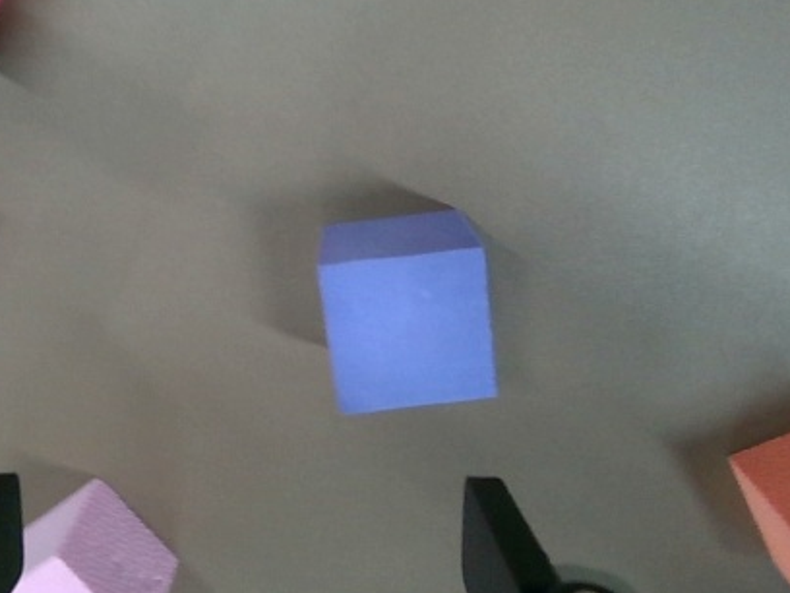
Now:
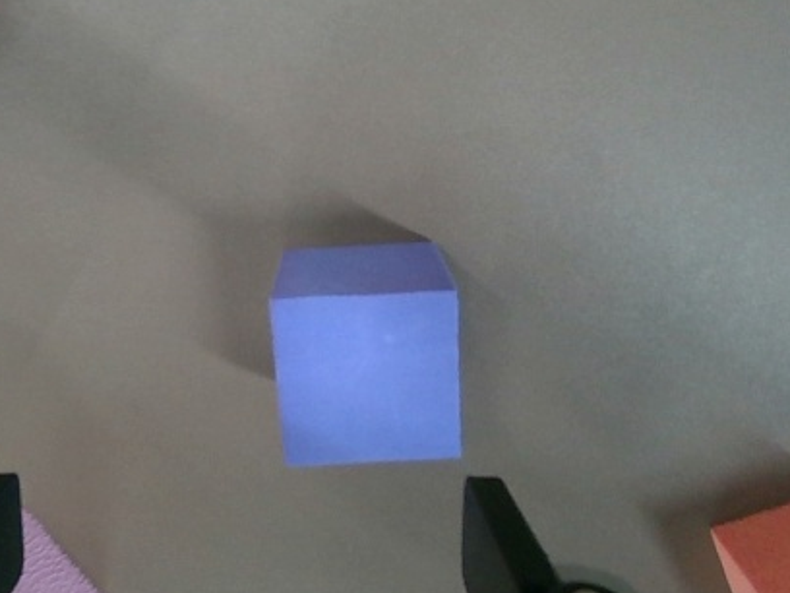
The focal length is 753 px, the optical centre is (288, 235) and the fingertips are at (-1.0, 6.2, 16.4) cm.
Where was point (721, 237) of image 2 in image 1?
[720, 187]
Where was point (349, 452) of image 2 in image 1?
[396, 398]
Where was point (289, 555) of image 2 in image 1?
[345, 502]
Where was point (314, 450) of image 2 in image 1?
[365, 398]
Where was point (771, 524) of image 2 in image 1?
[784, 447]
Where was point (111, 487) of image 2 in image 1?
[177, 453]
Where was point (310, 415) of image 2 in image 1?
[360, 367]
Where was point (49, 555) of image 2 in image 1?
[124, 518]
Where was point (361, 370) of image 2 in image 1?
[402, 324]
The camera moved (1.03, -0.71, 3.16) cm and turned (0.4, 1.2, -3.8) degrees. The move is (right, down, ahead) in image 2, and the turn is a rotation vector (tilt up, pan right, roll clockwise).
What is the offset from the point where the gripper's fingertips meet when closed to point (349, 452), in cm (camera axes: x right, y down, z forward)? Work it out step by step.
Same point in image 1: (396, 398)
Lens distortion: small
With the camera's turn undone = (396, 398) rotated by (-0.4, -1.2, 3.8) degrees = (369, 409)
Shift in y = 409 − 452 = -43 px
Pixels from centre = 409 − 235 = 174 px
Depth = (focal length × move down − pixels from centre × move ahead) / shift = (753 × (-0.71) − 174 × 3.16) / (-43) = (-534.63 − 549.84) / (-43) = -1084.47 / (-43) = 25.2 cm
Right of the camera = (x − centre x) × depth / focal length = (349 − 288) × 25.2 / 753 = 2.0 cm
Down from the camera = (y − centre y) × depth / focal length = (452 − 235) × 25.2 / 753 = 7.3 cm
Offset = (right, down, depth) − fingertips = (2.0, 7.3, 25.2) − (-1.0, 6.2, 16.4) = (3.0, 1.1, 8.8) cm
Between the fingers? no
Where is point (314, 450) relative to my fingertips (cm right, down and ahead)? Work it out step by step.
Same point in image 1: (365, 398)
Lens distortion: small
With the camera's turn undone = (365, 398) rotated by (-0.4, -1.2, 3.8) degrees = (338, 407)
Shift in y = 407 − 450 = -43 px
Pixels from centre = 407 − 235 = 172 px
Depth = (focal length × move down − pixels from centre × move ahead) / shift = (753 × (-0.71) − 172 × 3.16) / (-43) = (-534.63 − 543.52) / (-43) = -1078.15 / (-43) = 25.1 cm
Right of the camera = (x − centre x) × depth / focal length = (314 − 288) × 25.1 / 753 = 0.9 cm
Down from the camera = (y − centre y) × depth / focal length = (450 − 235) × 25.1 / 753 = 7.2 cm
Offset = (right, down, depth) − fingertips = (0.9, 7.2, 25.1) − (-1.0, 6.2, 16.4) = (1.9, 1.0, 8.7) cm
Between the fingers? no
